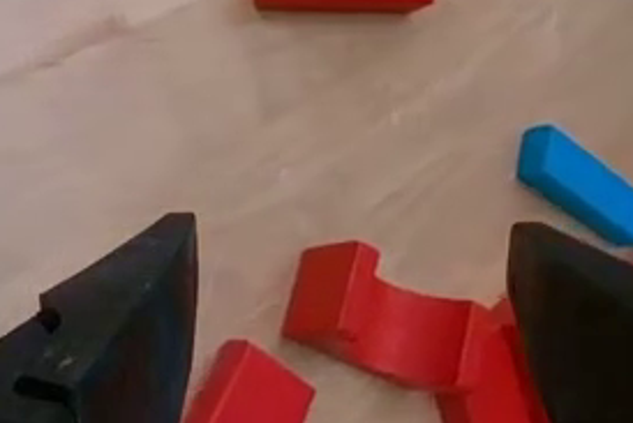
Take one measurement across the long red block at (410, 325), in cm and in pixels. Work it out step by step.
Physical size ≈ 6.6 cm
Edges: (297, 279), (479, 354)
Size in pixels = sqrt((479 - 297)^2 + (354 - 279)^2) = 197 px
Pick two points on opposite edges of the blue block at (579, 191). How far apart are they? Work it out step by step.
Physical size ≈ 2.8 cm
Edges: (565, 211), (601, 163)
Size in pixels = sqrt((601 - 565)^2 + (211 - 163)^2) = 60 px
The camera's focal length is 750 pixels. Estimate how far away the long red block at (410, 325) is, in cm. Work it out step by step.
Distance = focal length * physical size / size in pixels = 750 * 6.6 / 197 = 25.1 cm
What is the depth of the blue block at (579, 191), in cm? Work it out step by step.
Distance = focal length * physical size / size in pixels = 750 * 2.8 / 60 = 35.0 cm
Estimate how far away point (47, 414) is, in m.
0.057
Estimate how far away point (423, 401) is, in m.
0.268
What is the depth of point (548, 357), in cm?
9.4
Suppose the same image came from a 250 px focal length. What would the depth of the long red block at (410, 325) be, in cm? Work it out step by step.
Distance = focal length * physical size / size in pixels = 250 * 6.6 / 197 = 8.4 cm
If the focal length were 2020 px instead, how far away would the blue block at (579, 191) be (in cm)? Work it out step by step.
Distance = focal length * physical size / size in pixels = 2020 * 2.8 / 60 = 94.3 cm
